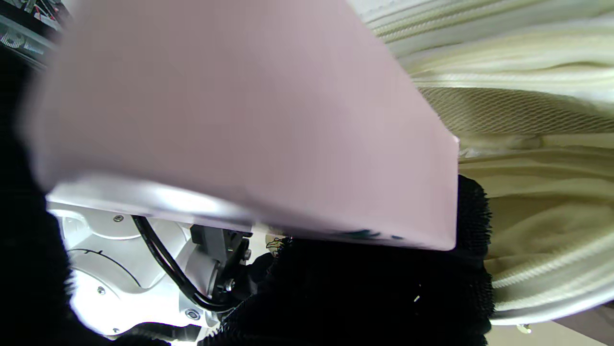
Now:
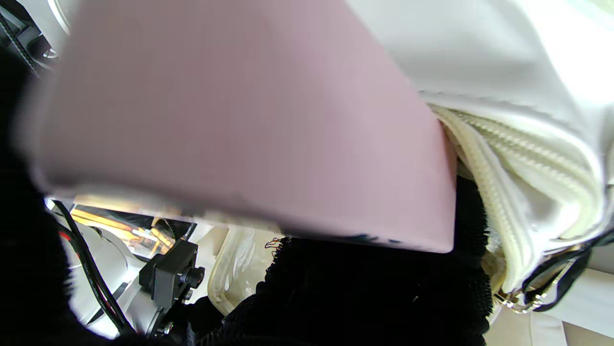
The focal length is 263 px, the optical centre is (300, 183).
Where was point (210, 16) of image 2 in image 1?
out of view
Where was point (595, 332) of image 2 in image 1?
out of view
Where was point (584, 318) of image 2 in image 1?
out of view
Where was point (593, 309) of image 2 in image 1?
out of view
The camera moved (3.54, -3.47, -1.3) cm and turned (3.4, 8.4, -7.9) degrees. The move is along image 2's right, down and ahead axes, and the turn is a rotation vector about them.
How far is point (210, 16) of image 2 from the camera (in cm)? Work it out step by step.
Match in image 1: out of view, so can't triangulate
Depth ≈ 5.3 cm
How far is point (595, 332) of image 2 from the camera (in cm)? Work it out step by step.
Match in image 1: out of view, so can't triangulate
Depth ≈ 30.1 cm
